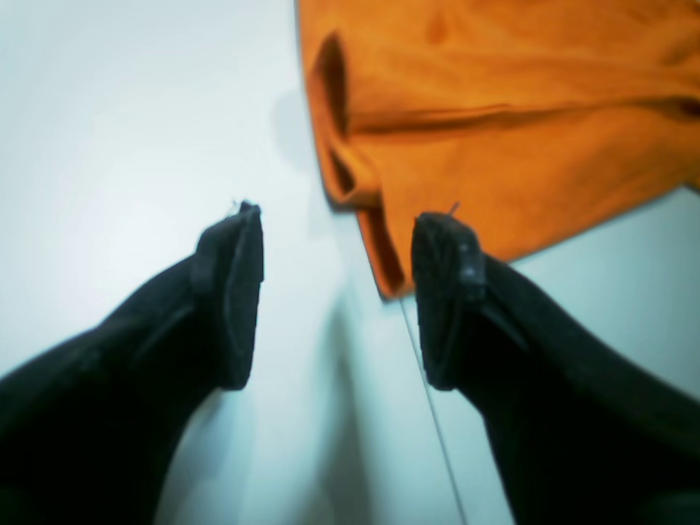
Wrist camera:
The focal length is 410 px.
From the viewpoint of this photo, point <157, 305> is 0.072 m away.
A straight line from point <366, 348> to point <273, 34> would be 0.152 m long.
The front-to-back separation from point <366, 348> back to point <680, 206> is 0.110 m.
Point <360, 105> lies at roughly 0.185 m from the camera.
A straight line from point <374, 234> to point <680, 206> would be 0.253 m long.
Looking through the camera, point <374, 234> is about 0.193 m away.
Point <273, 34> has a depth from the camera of 0.192 m.
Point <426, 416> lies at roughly 0.193 m from the camera.
